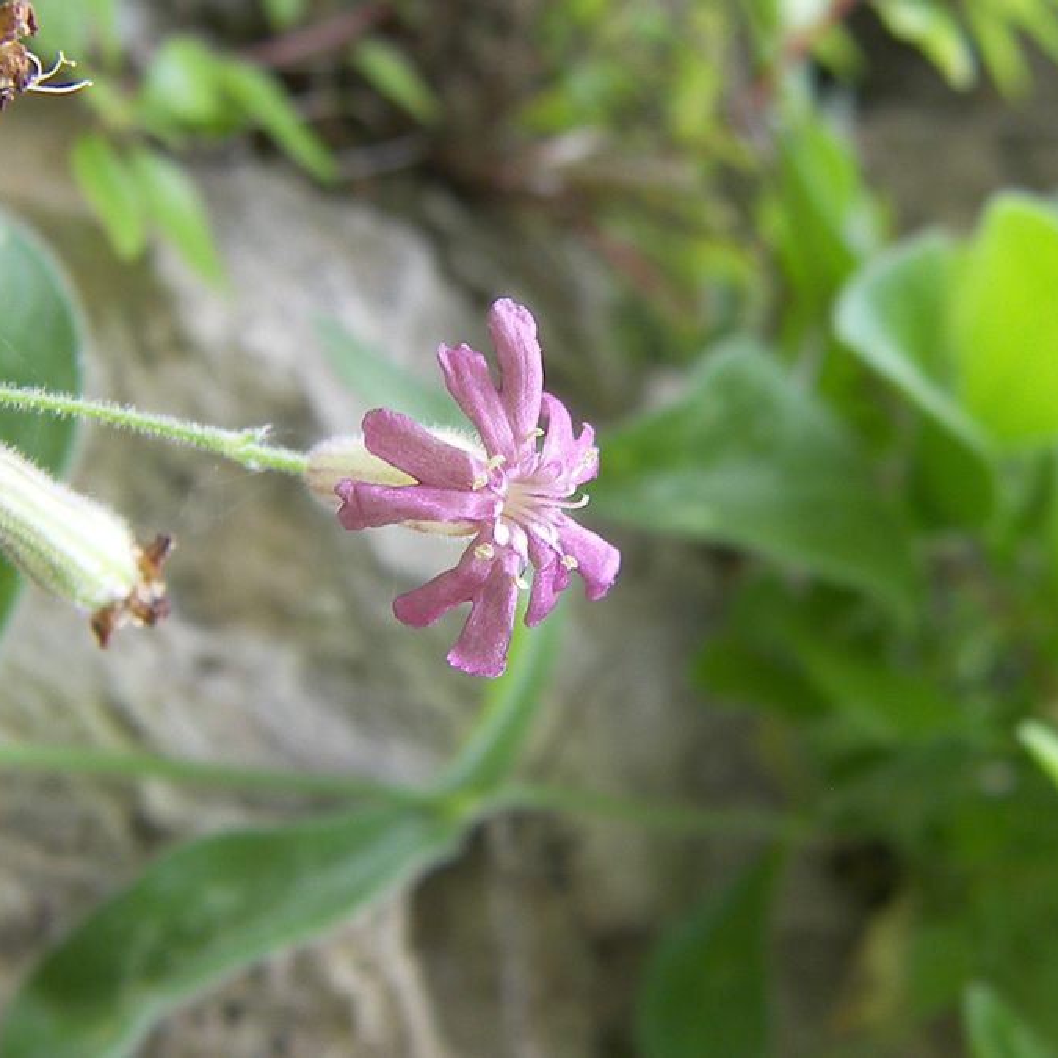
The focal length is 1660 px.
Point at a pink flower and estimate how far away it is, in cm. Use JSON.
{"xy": [488, 496], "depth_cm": 8.6}
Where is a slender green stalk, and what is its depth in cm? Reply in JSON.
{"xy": [162, 770], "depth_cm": 11.9}
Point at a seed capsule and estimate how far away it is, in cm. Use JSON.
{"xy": [58, 538], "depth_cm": 8.7}
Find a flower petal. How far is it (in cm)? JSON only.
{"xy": [409, 505], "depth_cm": 8.3}
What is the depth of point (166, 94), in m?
0.14
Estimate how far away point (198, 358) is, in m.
0.14
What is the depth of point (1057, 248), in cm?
12.7
